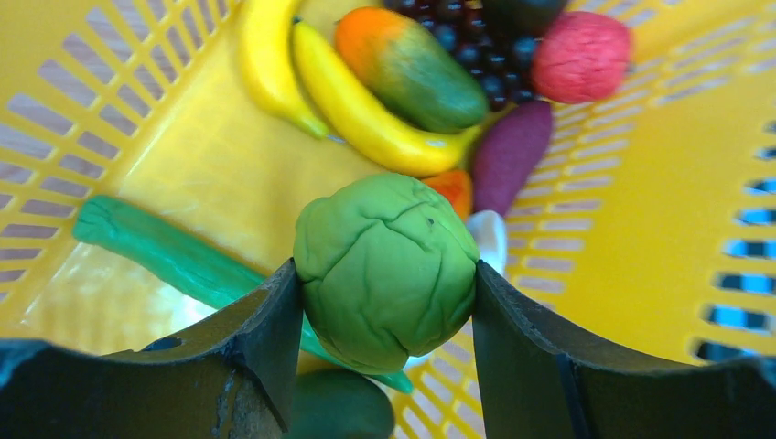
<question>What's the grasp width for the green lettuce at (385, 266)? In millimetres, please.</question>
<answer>58 millimetres.</answer>
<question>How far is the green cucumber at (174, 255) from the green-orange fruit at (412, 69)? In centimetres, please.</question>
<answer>19.3 centimetres.</answer>
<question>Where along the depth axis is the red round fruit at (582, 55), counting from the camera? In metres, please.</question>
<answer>0.267 metres.</answer>
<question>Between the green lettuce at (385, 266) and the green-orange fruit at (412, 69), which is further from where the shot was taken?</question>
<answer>The green-orange fruit.</answer>
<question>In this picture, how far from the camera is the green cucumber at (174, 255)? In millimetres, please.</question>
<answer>238 millimetres.</answer>
